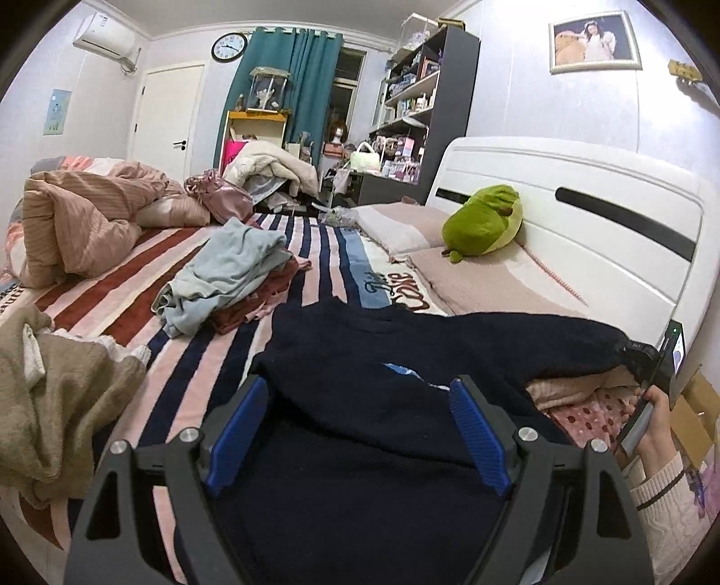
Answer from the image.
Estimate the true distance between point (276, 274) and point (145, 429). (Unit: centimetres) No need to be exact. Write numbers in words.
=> Thirty-nine centimetres.
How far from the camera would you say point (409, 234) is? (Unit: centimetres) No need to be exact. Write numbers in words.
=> One hundred centimetres.
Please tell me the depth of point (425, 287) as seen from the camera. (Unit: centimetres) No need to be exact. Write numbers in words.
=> Seventy-six centimetres.
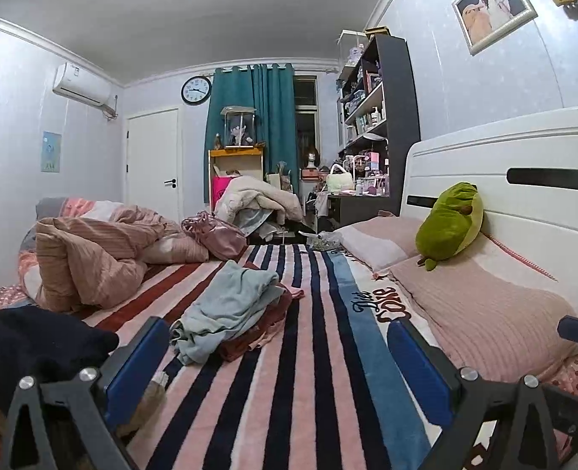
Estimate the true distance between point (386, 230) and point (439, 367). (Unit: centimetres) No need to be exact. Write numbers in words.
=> One hundred twenty-three centimetres.
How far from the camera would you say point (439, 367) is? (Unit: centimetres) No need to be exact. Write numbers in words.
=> Seven centimetres.
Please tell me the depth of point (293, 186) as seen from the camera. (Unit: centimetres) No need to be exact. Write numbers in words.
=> Three hundred thirteen centimetres.
